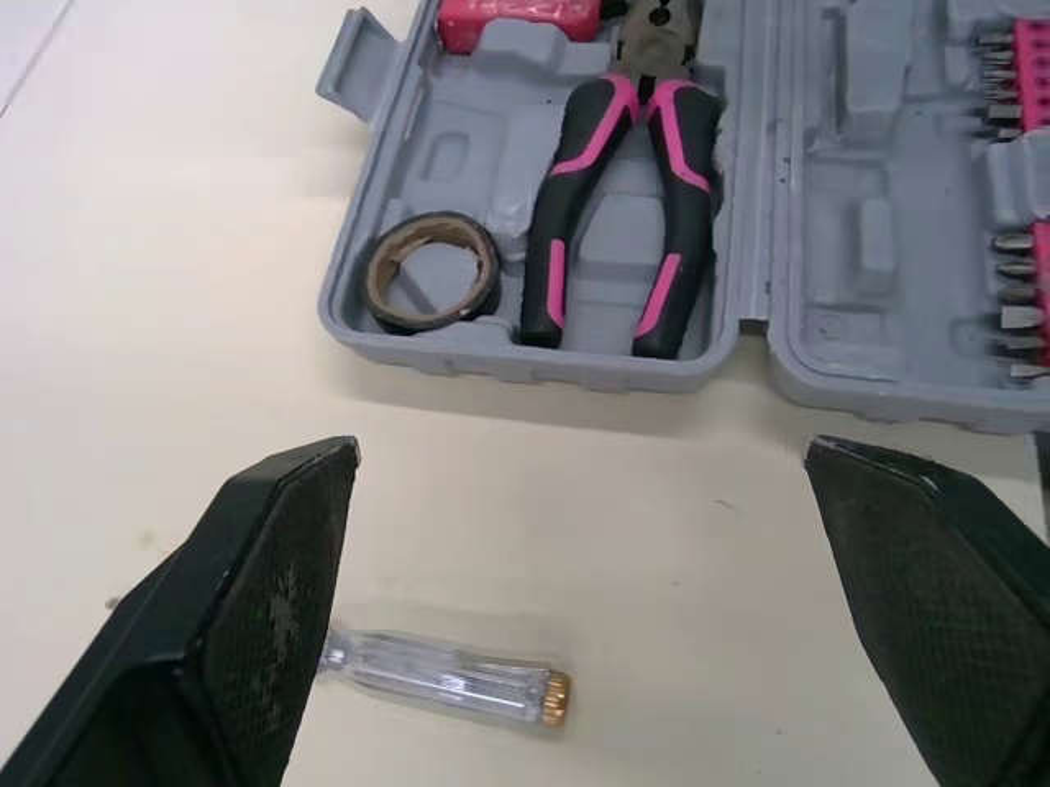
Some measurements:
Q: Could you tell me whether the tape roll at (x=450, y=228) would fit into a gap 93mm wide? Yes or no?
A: yes
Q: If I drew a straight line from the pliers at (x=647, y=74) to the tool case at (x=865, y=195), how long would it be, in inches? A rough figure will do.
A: approximately 3in
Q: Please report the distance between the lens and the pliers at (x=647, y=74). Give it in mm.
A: approximately 217mm
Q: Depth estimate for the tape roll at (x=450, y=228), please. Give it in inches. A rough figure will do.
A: approximately 8in
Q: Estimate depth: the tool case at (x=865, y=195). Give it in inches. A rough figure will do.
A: approximately 7in
